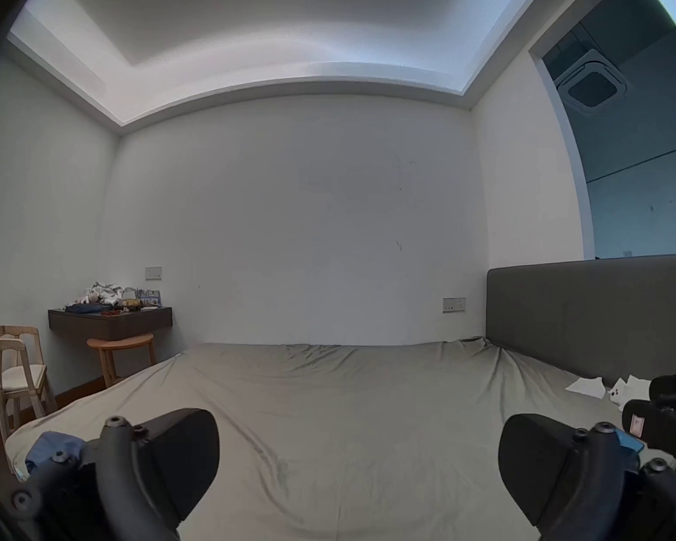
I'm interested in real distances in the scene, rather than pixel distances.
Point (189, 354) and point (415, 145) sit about 2.05 m from each other.
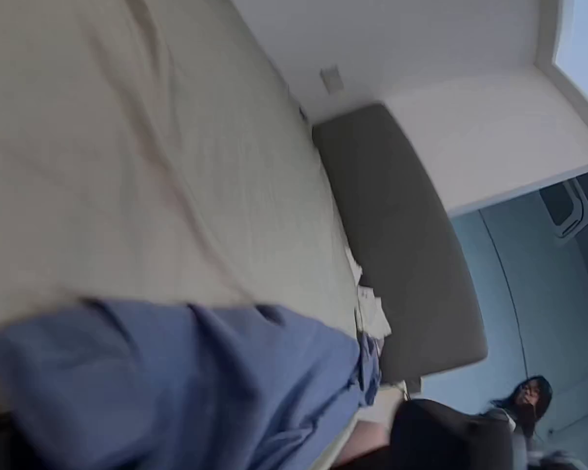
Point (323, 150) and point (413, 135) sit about 0.53 m from each other.
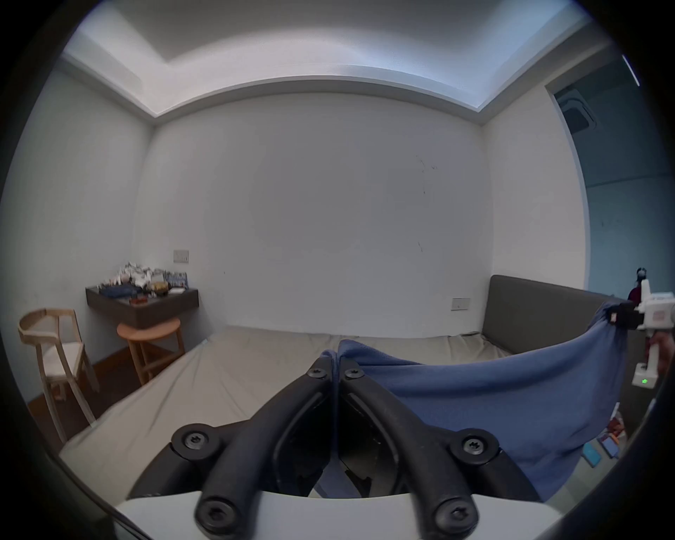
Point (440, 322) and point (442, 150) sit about 1.32 m from each other.
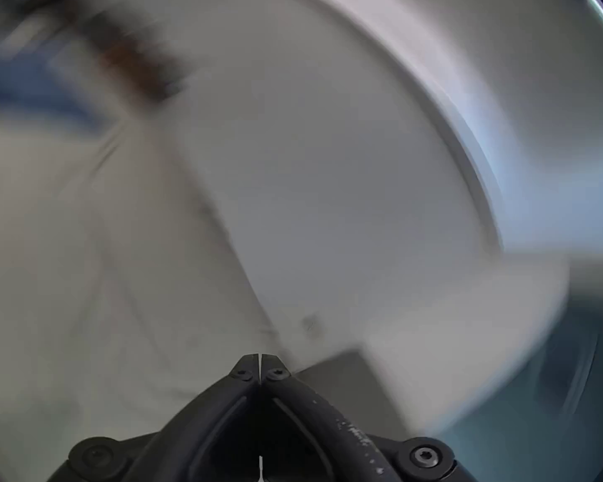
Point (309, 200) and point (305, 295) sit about 0.61 m from each other.
